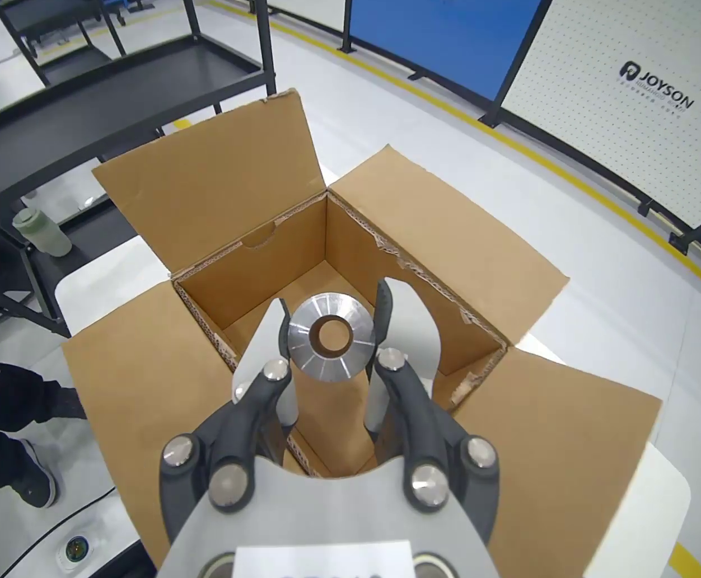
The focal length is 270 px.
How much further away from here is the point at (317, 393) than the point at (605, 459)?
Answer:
7.3 inches.
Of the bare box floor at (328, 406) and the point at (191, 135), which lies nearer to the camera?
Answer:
The point at (191, 135).
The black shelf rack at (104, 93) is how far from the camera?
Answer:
21.3 inches.
